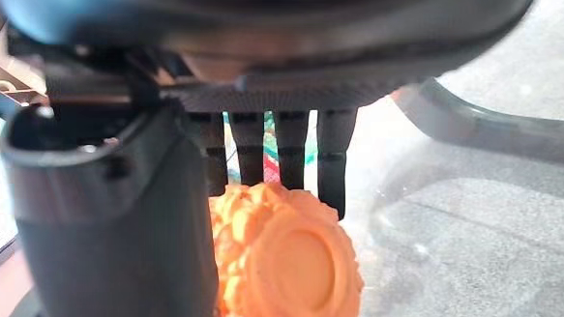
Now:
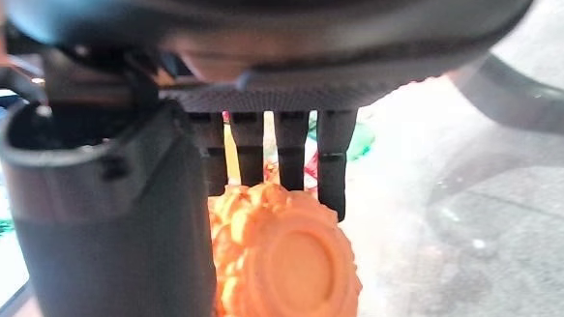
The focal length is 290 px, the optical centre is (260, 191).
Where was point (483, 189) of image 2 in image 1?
[418, 198]
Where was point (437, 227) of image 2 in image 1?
[378, 233]
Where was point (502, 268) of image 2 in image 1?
[433, 271]
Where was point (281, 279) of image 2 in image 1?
moved
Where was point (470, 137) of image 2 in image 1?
[409, 150]
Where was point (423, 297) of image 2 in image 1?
[364, 300]
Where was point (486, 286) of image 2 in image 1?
[418, 288]
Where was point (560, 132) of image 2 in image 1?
[483, 148]
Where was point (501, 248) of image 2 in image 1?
[432, 253]
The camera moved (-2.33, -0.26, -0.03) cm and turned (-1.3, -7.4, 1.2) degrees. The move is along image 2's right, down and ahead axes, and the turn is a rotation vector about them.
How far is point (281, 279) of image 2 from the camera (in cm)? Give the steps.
In image 1: it moved, so can't triangulate
Estimated depth ≈ 11.1 cm
